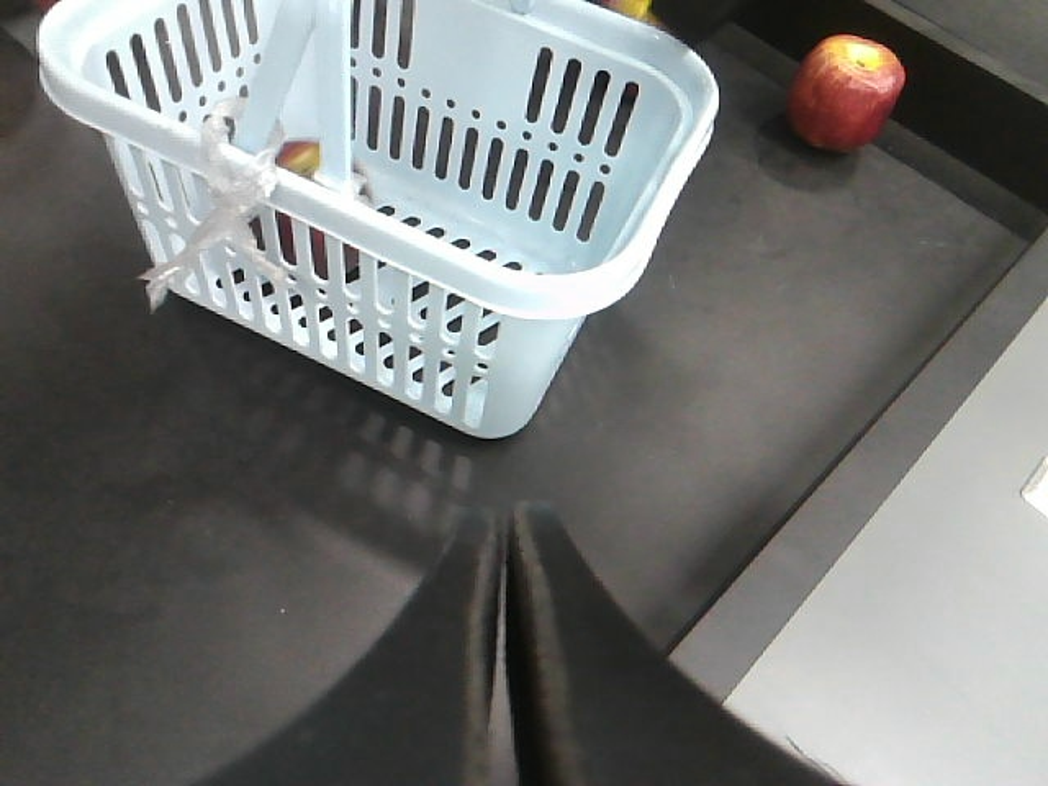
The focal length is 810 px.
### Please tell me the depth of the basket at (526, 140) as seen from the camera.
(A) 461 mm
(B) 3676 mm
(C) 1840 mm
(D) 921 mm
A

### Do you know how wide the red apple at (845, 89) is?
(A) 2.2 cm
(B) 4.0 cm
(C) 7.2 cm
C

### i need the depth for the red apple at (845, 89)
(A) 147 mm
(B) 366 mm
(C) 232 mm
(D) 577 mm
D

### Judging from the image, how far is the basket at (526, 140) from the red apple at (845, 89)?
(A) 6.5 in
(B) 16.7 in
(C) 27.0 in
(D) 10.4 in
D

